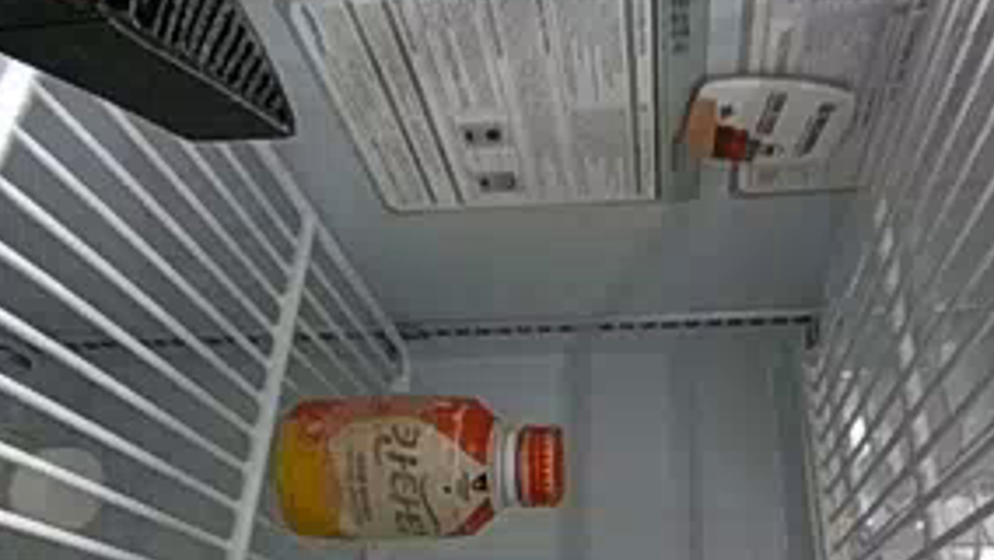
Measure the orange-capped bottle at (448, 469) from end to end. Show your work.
Real size ≈ 13.1 cm
Opposite edges: (271, 469), (561, 469)
Size in pixels = 561 − 271 = 290 px
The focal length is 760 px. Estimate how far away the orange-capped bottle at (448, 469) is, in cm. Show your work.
Depth = focal length × real size / size in pixels = 760 × 13.1 / 290 = 34.3 cm
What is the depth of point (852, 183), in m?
0.370
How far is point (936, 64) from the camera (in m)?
0.264
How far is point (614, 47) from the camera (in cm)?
30.2
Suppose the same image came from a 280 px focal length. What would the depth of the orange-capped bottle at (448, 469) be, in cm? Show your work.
Depth = focal length × real size / size in pixels = 280 × 13.1 / 290 = 12.6 cm
